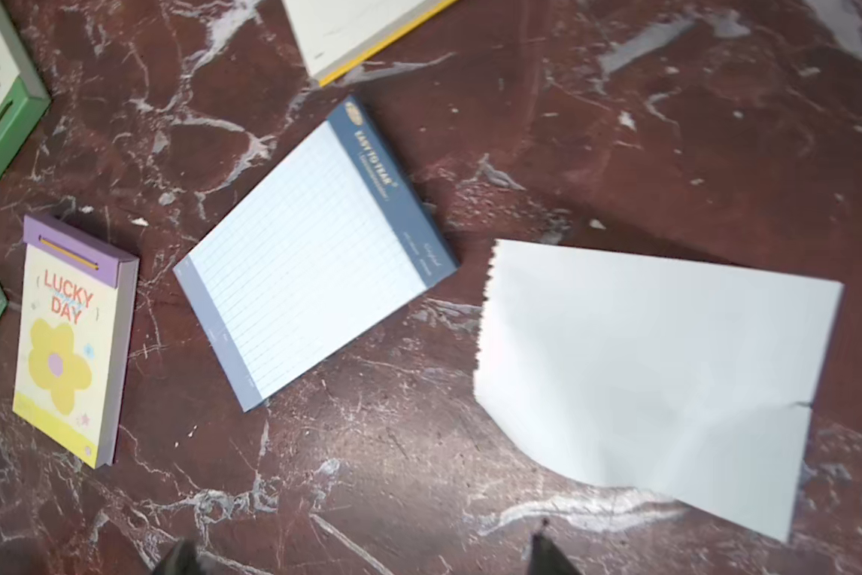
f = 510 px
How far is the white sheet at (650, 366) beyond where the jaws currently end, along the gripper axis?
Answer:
0.101 m
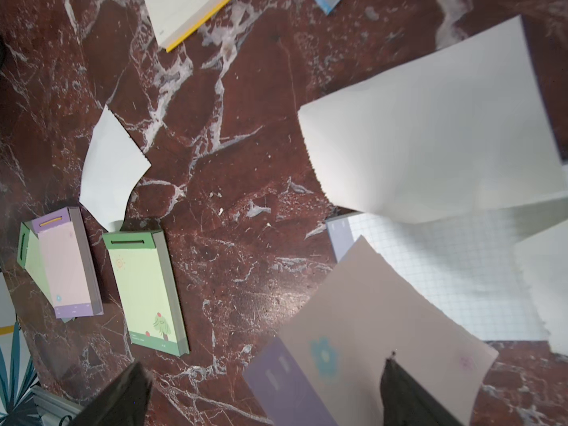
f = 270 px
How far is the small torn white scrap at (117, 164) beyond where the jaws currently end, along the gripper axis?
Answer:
0.249 m
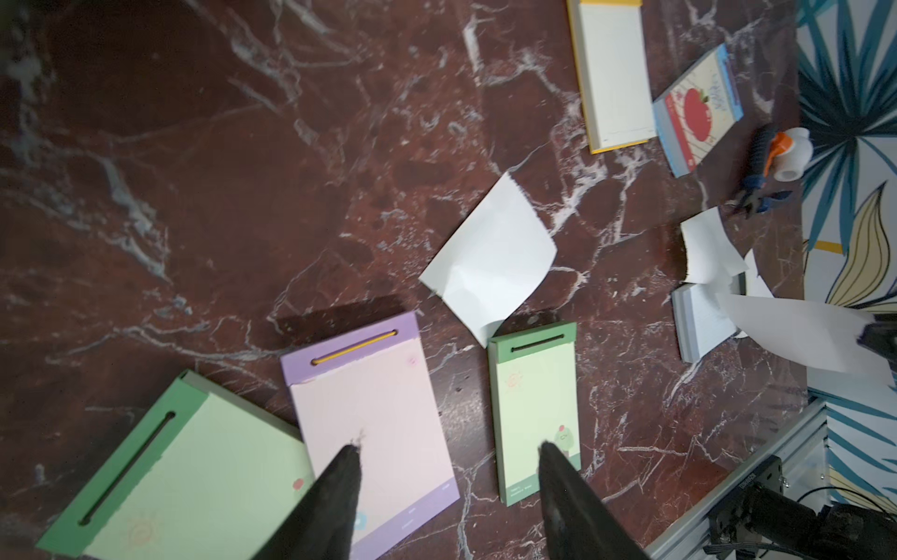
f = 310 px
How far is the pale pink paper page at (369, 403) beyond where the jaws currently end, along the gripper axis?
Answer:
0.097 m
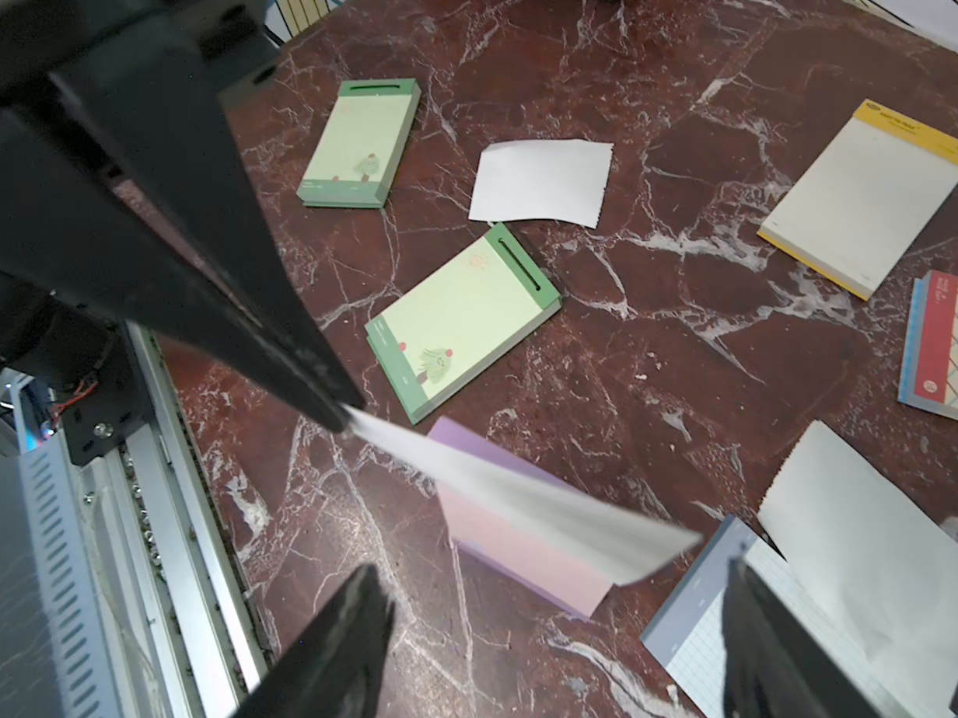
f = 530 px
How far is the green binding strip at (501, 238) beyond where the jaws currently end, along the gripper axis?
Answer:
0.361 m
